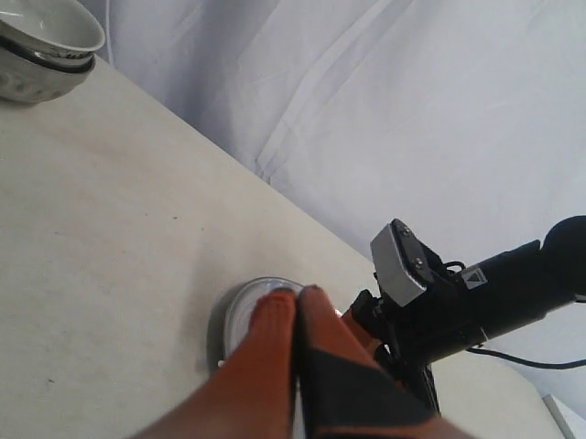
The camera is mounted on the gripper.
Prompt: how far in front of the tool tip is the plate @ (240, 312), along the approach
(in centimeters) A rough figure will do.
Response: About 27 centimeters, forward only.

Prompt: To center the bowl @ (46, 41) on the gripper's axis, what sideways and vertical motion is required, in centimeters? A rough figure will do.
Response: It's 20 centimeters left and 6 centimeters up.

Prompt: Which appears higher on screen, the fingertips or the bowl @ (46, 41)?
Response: In the image, the bowl @ (46, 41) appears higher than the fingertips.

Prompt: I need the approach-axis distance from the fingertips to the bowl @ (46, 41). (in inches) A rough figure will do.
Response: About 11 inches.

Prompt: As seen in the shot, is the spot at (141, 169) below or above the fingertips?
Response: The spot at (141, 169) appears above the fingertips in the shot.

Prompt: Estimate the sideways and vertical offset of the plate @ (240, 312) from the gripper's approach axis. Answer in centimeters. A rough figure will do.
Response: You'd move 5 centimeters left and 18 centimeters down.

